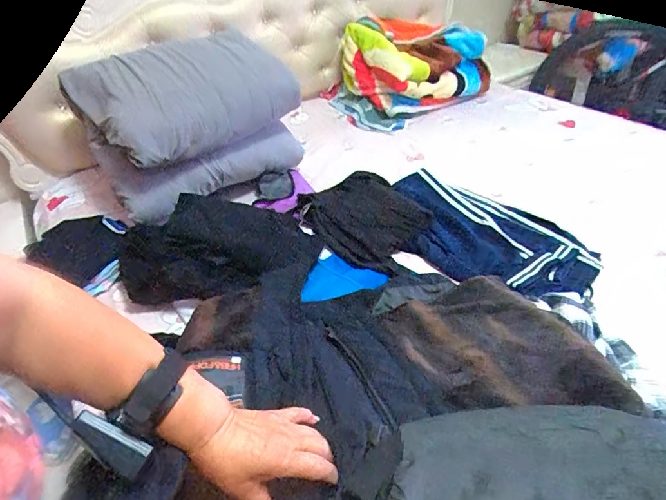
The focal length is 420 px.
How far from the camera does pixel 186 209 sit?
101.4cm

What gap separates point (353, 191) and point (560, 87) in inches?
60.81

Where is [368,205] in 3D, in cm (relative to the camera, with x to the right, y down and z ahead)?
(9.1, -11.4, 107.1)

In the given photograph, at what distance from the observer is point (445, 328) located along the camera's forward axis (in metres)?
0.646

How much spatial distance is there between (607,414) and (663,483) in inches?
2.97

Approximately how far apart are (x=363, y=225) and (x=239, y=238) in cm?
30.2

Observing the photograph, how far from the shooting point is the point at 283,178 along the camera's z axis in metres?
1.225

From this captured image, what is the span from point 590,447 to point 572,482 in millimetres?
48

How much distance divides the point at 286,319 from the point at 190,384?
36.1 centimetres

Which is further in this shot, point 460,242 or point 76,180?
point 76,180

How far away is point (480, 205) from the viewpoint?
1.035m

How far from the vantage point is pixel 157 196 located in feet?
3.403

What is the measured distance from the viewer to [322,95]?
175.1cm

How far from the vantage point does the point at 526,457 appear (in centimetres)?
38.4

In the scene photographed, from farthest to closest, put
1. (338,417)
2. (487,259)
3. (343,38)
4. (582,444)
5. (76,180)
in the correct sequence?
(343,38) → (76,180) → (487,259) → (338,417) → (582,444)

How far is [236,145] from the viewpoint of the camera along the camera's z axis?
113.1cm

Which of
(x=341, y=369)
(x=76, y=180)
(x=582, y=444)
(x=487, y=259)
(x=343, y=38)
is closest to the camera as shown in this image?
(x=582, y=444)

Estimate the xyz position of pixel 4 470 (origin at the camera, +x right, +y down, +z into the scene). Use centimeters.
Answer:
(-16.9, 11.3, 21.6)

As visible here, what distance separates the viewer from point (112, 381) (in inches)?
13.78

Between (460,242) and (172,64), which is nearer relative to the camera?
(460,242)

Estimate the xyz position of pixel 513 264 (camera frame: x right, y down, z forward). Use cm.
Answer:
(37.5, 3.0, 87.6)

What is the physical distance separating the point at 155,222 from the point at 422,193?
65.6 cm

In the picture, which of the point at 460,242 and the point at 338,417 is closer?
the point at 338,417
